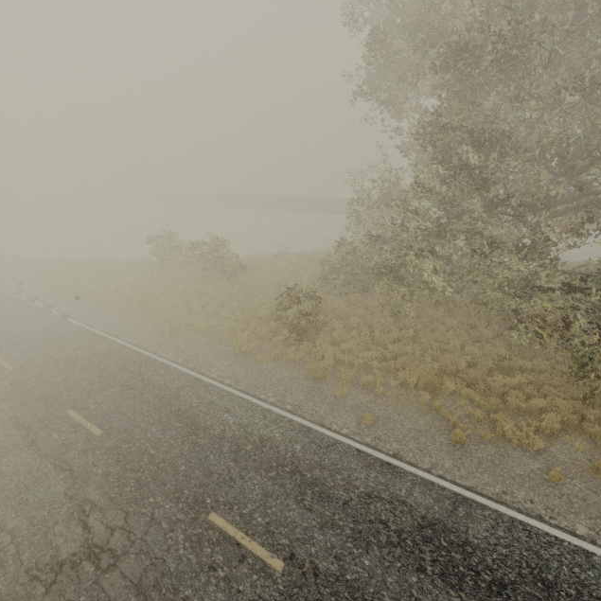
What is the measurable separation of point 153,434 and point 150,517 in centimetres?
268

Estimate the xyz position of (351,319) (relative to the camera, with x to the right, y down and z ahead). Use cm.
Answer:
(255, 93, 1508)

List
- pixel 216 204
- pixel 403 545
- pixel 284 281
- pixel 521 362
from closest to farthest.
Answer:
pixel 403 545
pixel 521 362
pixel 284 281
pixel 216 204

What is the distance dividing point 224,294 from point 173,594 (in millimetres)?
13795

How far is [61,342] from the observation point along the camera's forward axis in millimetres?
15534

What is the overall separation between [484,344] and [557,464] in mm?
5278

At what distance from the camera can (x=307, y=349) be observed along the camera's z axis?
13.5 metres

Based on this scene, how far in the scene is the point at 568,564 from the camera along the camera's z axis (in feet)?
21.0

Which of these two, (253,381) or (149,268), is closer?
(253,381)

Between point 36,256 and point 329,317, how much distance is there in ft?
109

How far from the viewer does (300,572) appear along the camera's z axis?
6579mm

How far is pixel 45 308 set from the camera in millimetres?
18806

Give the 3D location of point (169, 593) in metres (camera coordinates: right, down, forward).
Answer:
(-2.78, 6.24, 6.45)

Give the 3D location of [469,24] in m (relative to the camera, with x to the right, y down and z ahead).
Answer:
(4.43, -7.23, 7.91)

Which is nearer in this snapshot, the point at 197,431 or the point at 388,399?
the point at 197,431

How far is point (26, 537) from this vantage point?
769 cm

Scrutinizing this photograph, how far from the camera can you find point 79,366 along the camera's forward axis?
13.6 m

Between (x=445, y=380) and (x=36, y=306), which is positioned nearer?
(x=445, y=380)

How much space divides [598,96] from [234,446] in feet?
46.3

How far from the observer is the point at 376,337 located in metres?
13.8

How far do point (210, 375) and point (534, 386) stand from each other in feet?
40.7

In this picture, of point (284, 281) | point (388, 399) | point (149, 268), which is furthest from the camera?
point (149, 268)

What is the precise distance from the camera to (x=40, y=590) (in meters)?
6.74
